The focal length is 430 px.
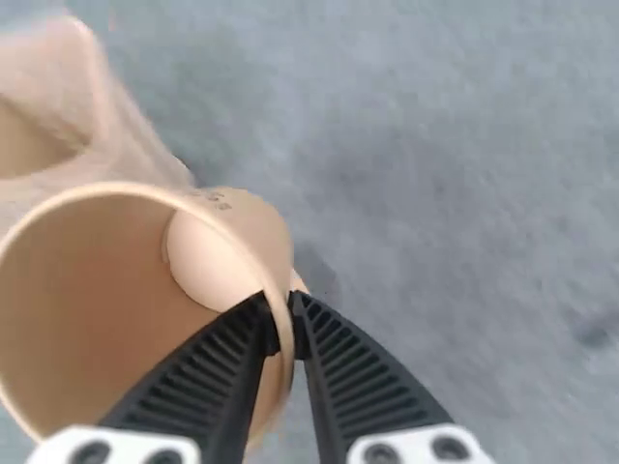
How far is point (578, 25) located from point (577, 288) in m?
0.25

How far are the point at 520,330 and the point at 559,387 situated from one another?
0.05 meters

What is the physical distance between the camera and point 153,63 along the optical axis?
0.40 meters

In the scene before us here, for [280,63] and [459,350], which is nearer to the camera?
[459,350]

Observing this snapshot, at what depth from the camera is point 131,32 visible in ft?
1.35

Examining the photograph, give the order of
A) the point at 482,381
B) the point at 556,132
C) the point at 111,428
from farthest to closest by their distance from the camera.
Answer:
1. the point at 556,132
2. the point at 482,381
3. the point at 111,428

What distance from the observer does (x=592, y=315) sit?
1.115 ft

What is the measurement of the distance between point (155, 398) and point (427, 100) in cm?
36.3

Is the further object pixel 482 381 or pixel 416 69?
pixel 416 69

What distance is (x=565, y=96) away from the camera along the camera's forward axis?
0.39 meters

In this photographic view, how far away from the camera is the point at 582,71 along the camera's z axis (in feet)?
1.30

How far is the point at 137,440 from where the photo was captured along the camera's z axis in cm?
7.2

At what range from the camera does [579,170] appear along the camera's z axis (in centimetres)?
37.1

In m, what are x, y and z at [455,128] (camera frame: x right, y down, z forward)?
(0.119, -0.091, 0.381)

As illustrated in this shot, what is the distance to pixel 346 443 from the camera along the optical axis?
78 millimetres

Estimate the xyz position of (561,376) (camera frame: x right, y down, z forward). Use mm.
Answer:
(182, 108, 328)

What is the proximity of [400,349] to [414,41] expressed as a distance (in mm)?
278

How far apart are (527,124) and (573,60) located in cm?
8.3

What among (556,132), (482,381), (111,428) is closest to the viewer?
(111,428)

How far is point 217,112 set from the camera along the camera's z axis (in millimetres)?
388

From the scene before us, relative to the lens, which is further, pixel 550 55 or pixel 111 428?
pixel 550 55

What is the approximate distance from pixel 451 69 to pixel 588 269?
0.21m

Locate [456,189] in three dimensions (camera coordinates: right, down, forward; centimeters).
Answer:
(11.5, -3.6, 36.5)
